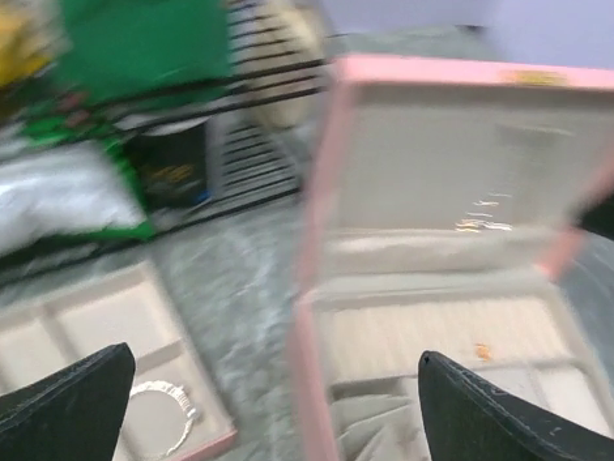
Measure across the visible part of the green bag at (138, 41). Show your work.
Actual size: about 10.3 cm
Endpoints: (69, 41), (227, 41)
Size in pixels = 227 - 69 = 158 px
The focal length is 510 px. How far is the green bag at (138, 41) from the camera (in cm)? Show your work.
Distance from the camera = focal length * actual size / size in pixels = 510 * 10.3 / 158 = 33.2 cm
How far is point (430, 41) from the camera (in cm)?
76.0
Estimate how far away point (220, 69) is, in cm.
36.4
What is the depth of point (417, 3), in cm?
73.6
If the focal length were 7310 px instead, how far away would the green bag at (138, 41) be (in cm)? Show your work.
Distance from the camera = focal length * actual size / size in pixels = 7310 * 10.3 / 158 = 476.5 cm
